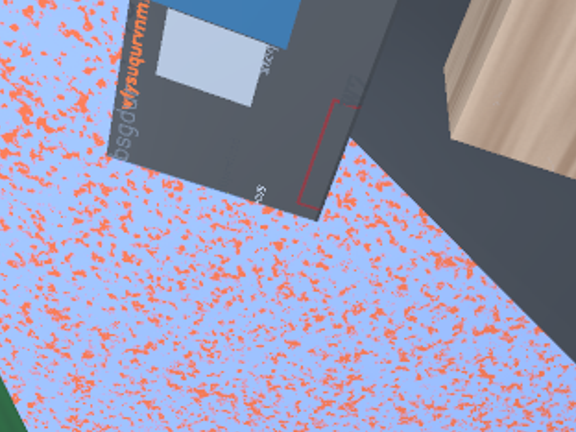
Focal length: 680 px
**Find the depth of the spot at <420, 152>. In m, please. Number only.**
0.229

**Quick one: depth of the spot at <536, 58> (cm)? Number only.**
15.6

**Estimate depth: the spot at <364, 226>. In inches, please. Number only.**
9.9

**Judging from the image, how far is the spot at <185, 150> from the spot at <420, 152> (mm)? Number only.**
115

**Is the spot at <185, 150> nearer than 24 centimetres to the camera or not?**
Yes

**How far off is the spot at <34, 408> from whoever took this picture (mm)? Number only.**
338

